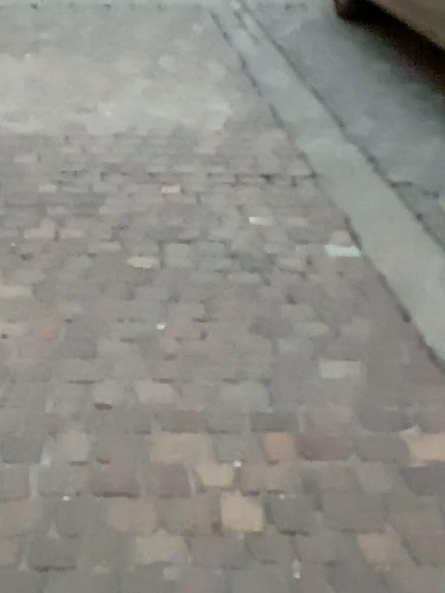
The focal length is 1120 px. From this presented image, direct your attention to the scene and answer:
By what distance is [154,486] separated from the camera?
2.25m

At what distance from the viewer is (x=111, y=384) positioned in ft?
8.55

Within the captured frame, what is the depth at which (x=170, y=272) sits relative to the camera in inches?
126

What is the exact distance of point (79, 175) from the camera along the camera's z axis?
389 centimetres

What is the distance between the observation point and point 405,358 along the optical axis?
9.36ft

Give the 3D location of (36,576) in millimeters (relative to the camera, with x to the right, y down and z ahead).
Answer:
(-324, 488, 1977)

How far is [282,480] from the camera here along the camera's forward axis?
2.31 m

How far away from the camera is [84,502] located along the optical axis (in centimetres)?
219

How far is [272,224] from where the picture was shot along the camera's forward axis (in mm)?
3568

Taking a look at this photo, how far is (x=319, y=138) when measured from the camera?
4.41 m
